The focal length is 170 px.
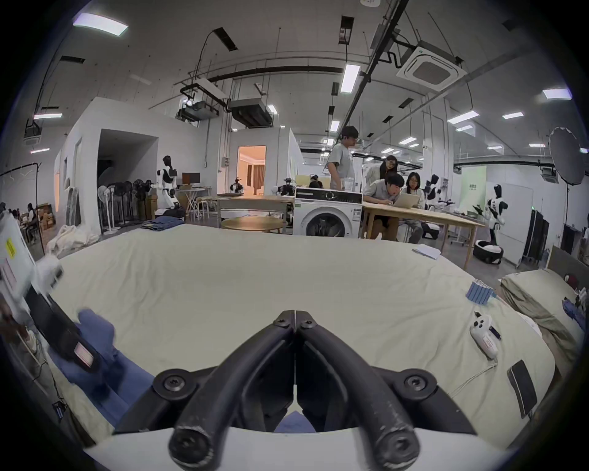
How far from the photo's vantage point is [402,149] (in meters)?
6.913

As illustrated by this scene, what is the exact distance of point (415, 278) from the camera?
20.96 inches

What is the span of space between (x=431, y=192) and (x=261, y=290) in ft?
14.435

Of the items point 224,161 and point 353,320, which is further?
point 224,161

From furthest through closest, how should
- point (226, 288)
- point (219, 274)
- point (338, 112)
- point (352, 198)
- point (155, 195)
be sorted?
point (338, 112)
point (155, 195)
point (352, 198)
point (219, 274)
point (226, 288)

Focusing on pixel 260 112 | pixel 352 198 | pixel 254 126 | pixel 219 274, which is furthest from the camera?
pixel 254 126

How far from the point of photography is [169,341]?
0.772 ft

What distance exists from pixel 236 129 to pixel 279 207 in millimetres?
5995

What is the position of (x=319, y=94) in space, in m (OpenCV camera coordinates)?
(1.075, -6.072, 5.867)

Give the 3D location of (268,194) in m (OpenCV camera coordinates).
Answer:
(-0.964, -1.540, 6.327)

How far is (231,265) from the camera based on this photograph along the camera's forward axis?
1.901 feet

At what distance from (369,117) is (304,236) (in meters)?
9.552

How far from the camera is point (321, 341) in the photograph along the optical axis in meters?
0.075

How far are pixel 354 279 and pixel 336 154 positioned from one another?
5.788 feet

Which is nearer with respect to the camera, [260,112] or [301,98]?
[260,112]

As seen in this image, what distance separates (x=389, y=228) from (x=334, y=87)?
6.633m

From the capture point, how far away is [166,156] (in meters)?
2.897

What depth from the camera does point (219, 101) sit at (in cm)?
409.3

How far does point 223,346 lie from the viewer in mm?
261

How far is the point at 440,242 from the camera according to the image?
3195mm

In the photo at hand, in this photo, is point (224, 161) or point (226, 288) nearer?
point (226, 288)

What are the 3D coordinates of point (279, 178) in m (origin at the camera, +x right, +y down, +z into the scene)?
(-0.556, -2.078, 6.161)

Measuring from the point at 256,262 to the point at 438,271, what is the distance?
0.766 metres
